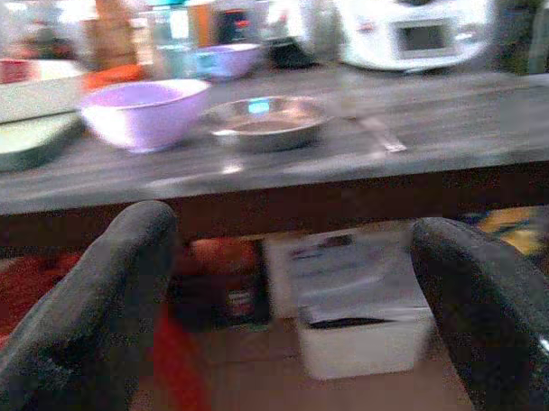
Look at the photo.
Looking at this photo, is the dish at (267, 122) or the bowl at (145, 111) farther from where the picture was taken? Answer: The dish
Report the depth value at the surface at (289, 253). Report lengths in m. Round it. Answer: Around 0.98 m
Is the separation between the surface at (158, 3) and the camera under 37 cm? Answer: No
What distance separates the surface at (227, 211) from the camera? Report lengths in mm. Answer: Around 375 mm
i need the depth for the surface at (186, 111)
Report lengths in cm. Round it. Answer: Around 39 cm
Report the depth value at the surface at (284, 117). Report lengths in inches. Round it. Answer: Around 19 in
